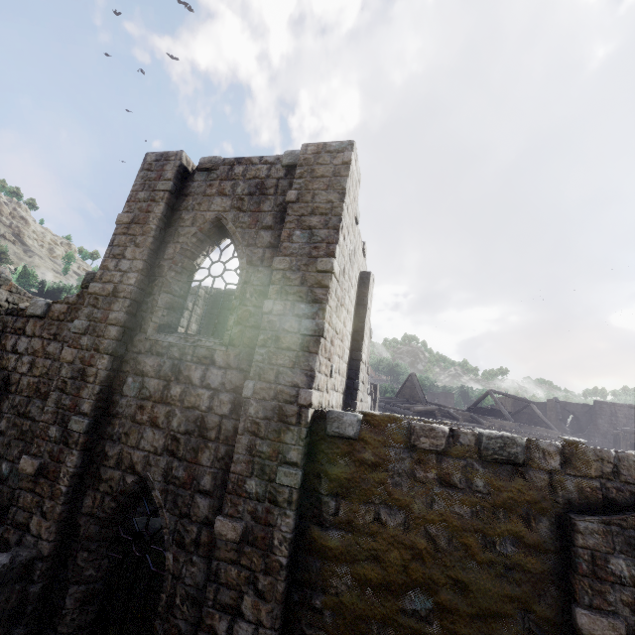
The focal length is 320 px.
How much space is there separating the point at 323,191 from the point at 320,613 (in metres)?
7.74

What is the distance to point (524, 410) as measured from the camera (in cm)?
3684

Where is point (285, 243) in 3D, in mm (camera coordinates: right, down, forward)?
(-698, -1600, 6871)

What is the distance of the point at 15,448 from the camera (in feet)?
24.0

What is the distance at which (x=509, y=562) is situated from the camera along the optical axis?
4691mm

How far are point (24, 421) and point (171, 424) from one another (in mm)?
4014

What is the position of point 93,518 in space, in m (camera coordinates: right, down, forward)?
(-4.45, 3.99, 6.31)

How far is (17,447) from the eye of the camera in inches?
288

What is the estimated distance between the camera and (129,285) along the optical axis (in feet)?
24.6

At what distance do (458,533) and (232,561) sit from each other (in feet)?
12.1

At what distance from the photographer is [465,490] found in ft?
16.6

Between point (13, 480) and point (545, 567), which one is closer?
point (545, 567)

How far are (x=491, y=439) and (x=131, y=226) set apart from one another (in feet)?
30.2

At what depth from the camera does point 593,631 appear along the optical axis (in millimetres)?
4027

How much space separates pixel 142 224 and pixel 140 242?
53 centimetres

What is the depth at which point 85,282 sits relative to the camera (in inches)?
324

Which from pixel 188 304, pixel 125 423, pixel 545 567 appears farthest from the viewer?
pixel 188 304

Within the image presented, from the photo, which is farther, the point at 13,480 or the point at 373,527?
the point at 13,480

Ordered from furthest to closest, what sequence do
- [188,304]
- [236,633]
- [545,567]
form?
[188,304], [236,633], [545,567]

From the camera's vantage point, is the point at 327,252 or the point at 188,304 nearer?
the point at 327,252

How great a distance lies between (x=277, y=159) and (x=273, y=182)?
28.0 inches

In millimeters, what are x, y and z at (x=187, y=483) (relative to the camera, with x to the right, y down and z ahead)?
(-2511, 3198, 6109)

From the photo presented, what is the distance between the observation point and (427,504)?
514 centimetres
